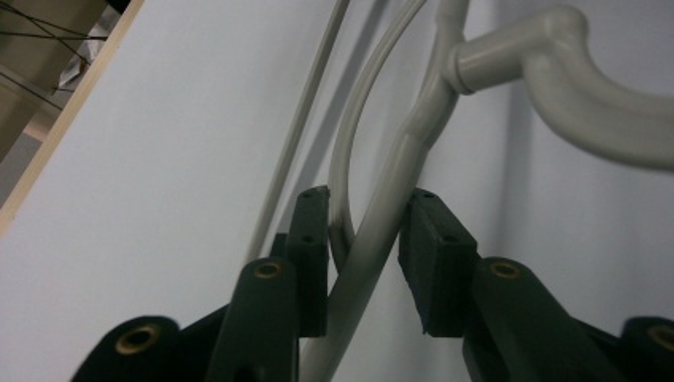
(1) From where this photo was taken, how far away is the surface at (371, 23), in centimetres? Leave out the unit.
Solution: 22
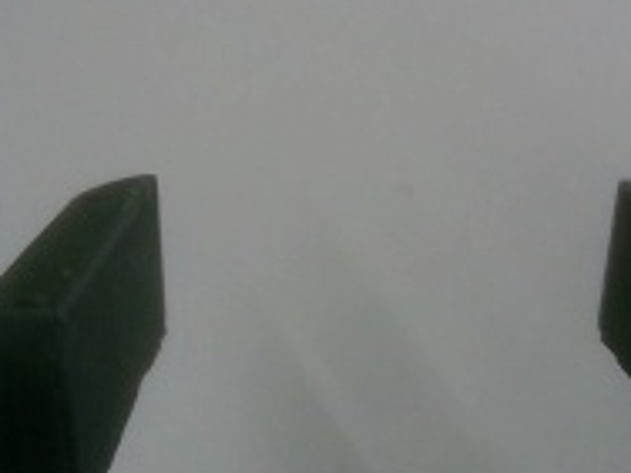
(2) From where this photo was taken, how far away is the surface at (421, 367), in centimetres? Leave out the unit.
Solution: 19
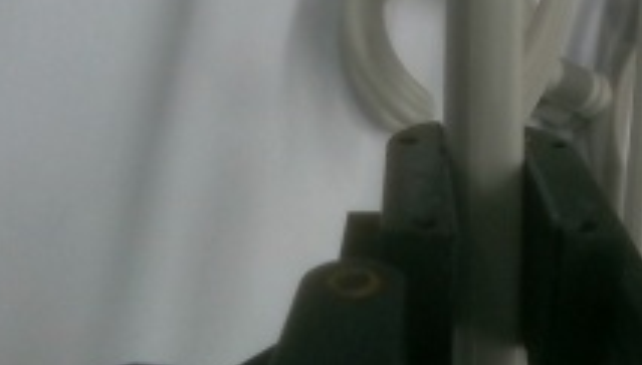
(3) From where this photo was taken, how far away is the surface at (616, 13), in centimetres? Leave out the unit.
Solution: 21
